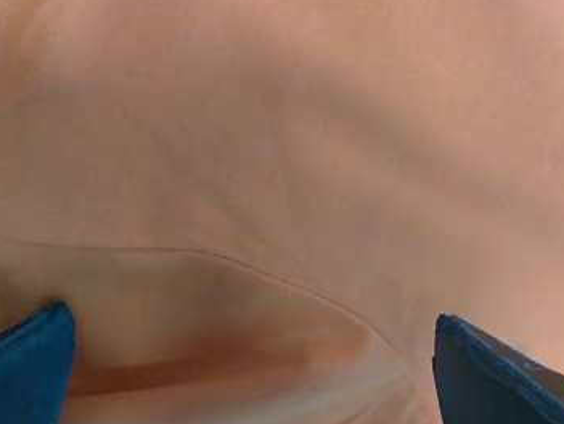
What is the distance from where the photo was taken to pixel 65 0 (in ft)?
0.423

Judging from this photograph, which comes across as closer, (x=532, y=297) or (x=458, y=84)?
(x=458, y=84)

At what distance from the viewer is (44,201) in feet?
0.461

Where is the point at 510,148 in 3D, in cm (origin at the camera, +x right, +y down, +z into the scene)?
(6.3, -1.7, 17.5)

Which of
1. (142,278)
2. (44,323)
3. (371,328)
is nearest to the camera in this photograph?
(44,323)

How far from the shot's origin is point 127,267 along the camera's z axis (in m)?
0.152

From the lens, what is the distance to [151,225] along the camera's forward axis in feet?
0.493

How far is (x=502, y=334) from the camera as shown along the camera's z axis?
0.198 metres

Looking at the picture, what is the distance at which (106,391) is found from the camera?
0.531 feet

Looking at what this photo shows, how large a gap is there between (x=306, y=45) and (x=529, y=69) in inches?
2.48

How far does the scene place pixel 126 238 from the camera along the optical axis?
0.149 meters

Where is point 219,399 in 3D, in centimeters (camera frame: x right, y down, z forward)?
(-1.8, 5.2, 17.3)

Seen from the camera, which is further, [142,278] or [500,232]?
[500,232]

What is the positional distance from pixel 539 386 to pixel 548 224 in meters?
0.103

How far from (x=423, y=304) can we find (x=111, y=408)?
0.093m

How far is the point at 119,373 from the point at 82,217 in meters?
0.044

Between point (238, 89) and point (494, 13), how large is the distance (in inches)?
2.66

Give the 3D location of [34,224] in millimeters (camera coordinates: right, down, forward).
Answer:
(-56, 3, 142)

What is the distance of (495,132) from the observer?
171mm

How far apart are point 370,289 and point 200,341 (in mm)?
49

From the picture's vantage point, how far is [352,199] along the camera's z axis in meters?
0.165

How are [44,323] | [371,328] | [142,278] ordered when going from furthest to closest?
[371,328]
[142,278]
[44,323]

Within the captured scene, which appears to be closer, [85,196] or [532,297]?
[85,196]
